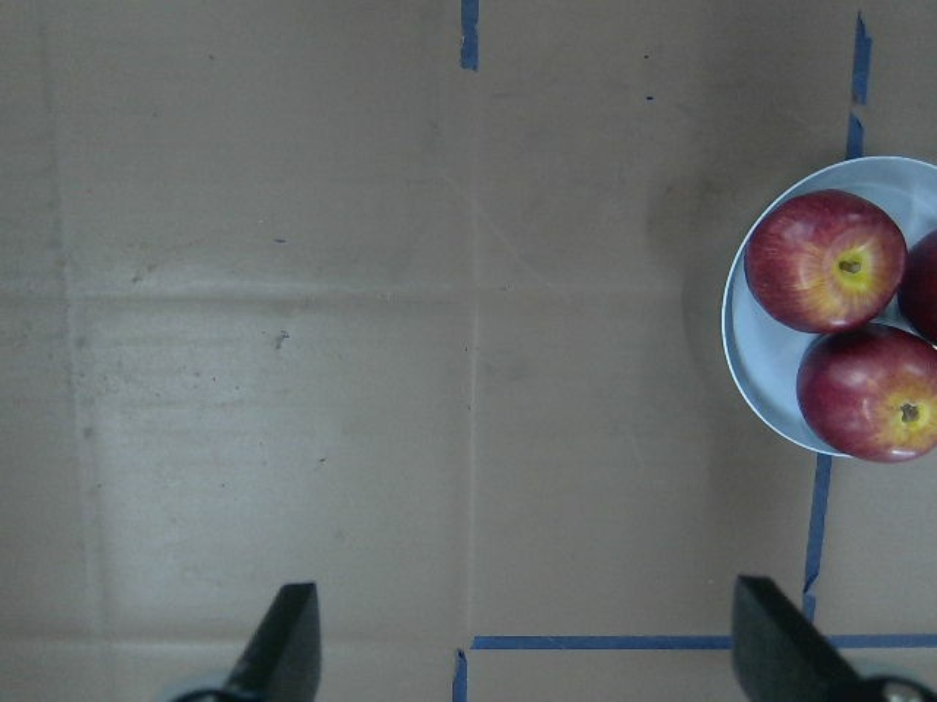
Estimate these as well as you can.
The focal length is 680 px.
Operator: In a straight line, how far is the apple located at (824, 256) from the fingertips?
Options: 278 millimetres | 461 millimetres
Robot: 278 millimetres
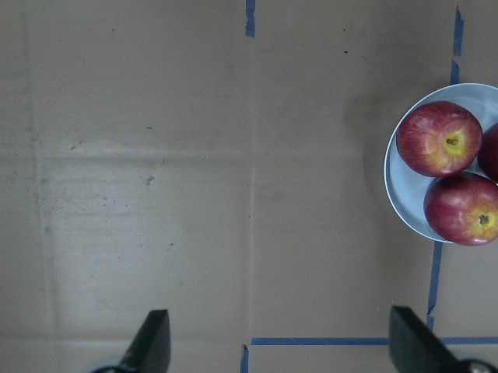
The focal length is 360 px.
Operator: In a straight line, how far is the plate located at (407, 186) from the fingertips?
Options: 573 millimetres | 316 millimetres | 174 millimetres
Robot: 316 millimetres
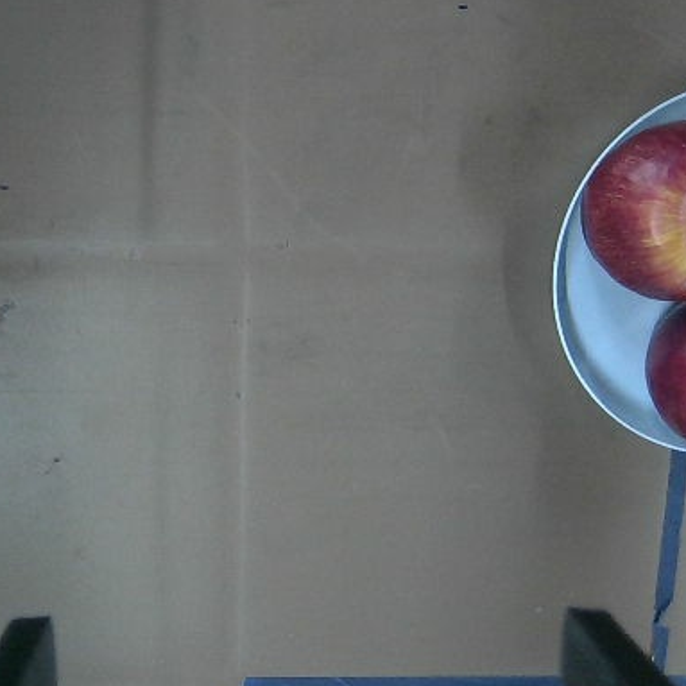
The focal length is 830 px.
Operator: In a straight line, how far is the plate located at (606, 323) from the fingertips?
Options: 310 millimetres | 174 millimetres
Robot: 310 millimetres
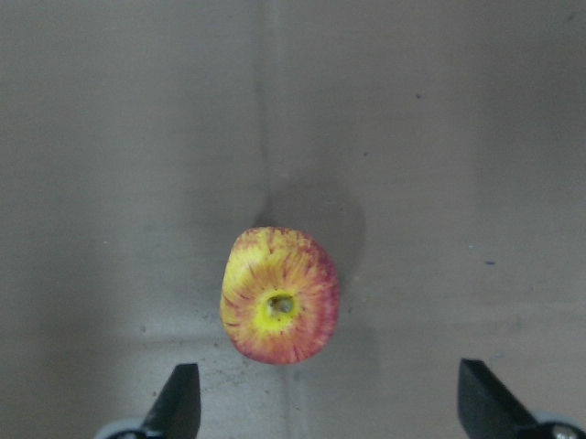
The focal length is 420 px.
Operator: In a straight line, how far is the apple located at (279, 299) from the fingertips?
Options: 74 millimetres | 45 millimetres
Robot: 45 millimetres
